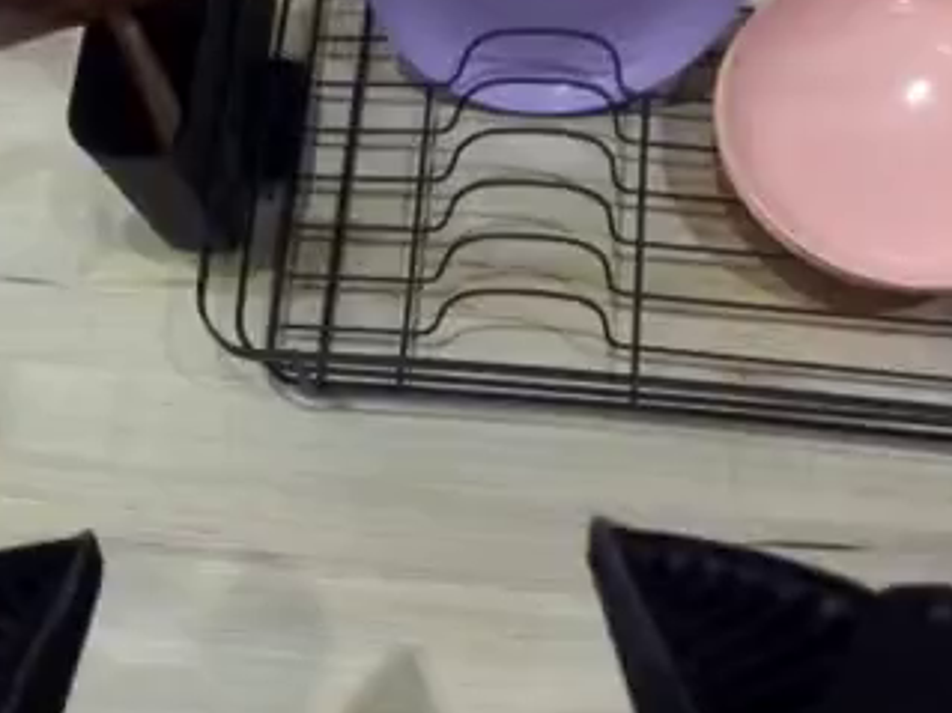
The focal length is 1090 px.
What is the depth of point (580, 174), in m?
0.557
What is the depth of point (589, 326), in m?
0.537
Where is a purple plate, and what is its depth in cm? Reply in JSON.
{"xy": [517, 10], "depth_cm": 53.1}
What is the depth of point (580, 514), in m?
0.515
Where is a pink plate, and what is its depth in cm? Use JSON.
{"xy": [917, 105], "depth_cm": 52.5}
